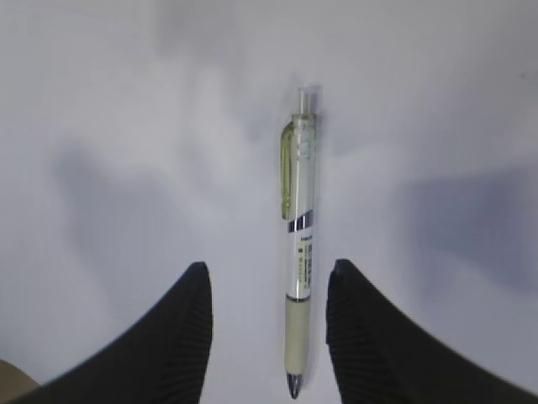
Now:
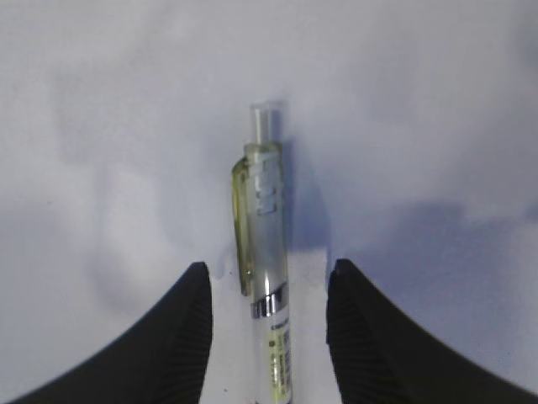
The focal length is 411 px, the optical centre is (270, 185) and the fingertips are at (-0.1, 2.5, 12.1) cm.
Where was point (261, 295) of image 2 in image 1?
[295, 217]
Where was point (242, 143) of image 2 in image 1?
[290, 112]
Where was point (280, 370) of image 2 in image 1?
[304, 270]
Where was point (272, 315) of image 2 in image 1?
[302, 230]
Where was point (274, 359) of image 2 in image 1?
[301, 262]
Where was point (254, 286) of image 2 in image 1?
[291, 212]
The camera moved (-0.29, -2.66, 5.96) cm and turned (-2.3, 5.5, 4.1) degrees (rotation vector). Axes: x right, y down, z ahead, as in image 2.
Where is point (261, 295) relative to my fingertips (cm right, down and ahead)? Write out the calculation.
Match in image 1: (295, 217)
Lens distortion: small
Corrected for the turn = (295, 217) rotated by (2.3, -5.5, -4.1) degrees = (257, 200)
Shift in y = 200 − 295 = -95 px
Pixels from centre = 200 − 185 = 15 px
Depth = (focal length × move down − pixels from centre × move ahead) ÷ shift = (411 × (-2.66) − 15 × 5.96) ÷ (-95) = (-1093.26 − 89.4) ÷ (-95) = -1182.66 ÷ (-95) = 12.4 cm
Right of the camera = (x − centre x) × depth ÷ focal length = (261 − 270) × 12.4 ÷ 411 = -0.3 cm
Down from the camera = (y − centre y) × depth ÷ focal length = (295 − 185) × 12.4 ÷ 411 = 3.3 cm
Offset = (right, down, depth) − fingertips = (-0.3, 3.3, 12.4) − (-0.1, 2.5, 12.1) = (-0.2, 0.8, 0.3) cm
Between the fingers? yes
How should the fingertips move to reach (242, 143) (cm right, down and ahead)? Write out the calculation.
Match in image 1: (290, 112)
Lens distortion: small
Corrected for the turn = (290, 112) rotated by (2.3, -5.5, -4.1) degrees = (245, 95)
Shift in y = 95 − 143 = -48 px
Pixels from centre = 95 − 185 = -90 px
Depth = (focal length × move down − pixels from centre × move ahead) ÷ shift = (411 × (-2.66) − (-90) × 5.96) ÷ (-48) = (-1093.26 − (-536.4)) ÷ (-48) = -556.86 ÷ (-48) = 11.6 cm
Right of the camera = (x − centre x) × depth ÷ focal length = (242 − 270) × 11.6 ÷ 411 = -0.8 cm
Down from the camera = (y − centre y) × depth ÷ focal length = (143 − 185) × 11.6 ÷ 411 = -1.2 cm
Offset = (right, down, depth) − fingertips = (-0.8, -1.2, 11.6) − (-0.1, 2.5, 12.1) = (-0.7, -3.7, -0.5) cm
Between the fingers? no
